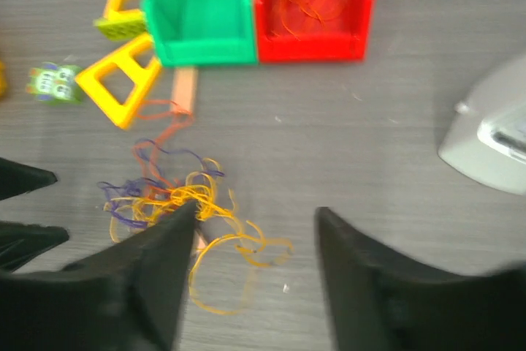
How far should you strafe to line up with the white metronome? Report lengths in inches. right: 8.5 inches
